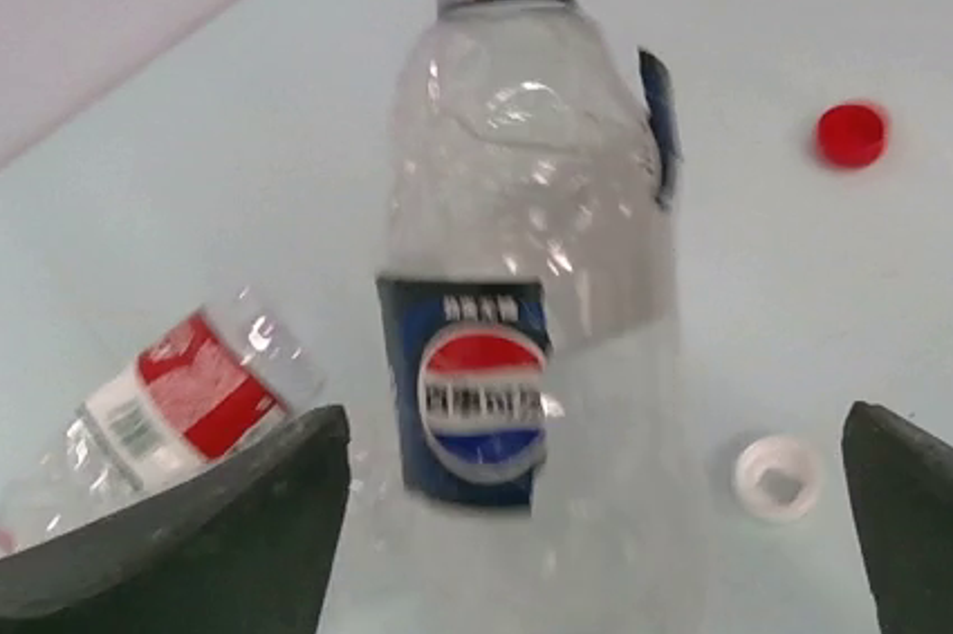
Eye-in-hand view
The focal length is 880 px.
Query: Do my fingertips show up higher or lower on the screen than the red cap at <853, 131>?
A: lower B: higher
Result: A
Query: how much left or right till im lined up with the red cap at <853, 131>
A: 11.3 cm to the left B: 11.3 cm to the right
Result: B
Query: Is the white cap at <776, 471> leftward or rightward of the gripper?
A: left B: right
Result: B
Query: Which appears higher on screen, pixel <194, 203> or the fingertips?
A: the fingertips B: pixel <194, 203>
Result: B
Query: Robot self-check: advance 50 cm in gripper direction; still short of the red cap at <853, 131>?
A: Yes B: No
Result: B
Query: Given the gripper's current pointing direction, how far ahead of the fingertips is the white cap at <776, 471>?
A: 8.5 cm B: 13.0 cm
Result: A
